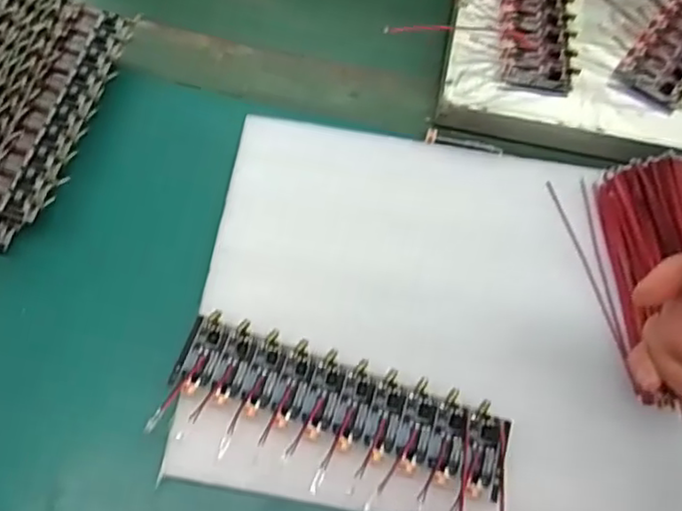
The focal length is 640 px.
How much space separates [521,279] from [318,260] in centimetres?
11.2

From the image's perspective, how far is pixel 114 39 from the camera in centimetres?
40.7

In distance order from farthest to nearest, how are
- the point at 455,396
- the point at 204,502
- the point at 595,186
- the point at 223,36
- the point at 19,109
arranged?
the point at 223,36, the point at 595,186, the point at 19,109, the point at 455,396, the point at 204,502

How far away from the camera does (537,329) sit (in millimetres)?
360

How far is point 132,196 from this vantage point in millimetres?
369

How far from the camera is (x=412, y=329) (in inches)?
13.56

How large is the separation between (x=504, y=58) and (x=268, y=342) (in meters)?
0.239

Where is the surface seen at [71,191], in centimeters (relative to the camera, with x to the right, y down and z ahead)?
(-15.9, -3.8, 36.4)

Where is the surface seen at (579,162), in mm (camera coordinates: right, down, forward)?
(138, -53, 408)

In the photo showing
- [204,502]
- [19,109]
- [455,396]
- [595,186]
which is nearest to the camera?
[204,502]

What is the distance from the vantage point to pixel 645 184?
40.0 cm

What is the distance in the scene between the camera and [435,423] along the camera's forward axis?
0.318 meters

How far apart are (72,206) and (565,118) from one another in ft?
0.977

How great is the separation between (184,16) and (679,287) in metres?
0.352

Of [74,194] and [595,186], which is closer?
[74,194]

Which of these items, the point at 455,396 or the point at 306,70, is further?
the point at 306,70

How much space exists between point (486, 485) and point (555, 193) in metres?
0.179

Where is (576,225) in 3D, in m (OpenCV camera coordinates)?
(0.131, -0.015, 0.388)

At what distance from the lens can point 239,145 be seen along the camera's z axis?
15.29 inches

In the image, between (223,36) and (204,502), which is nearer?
(204,502)

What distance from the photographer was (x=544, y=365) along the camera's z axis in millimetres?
352

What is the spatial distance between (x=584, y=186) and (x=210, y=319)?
0.233 metres

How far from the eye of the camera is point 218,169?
0.380 metres
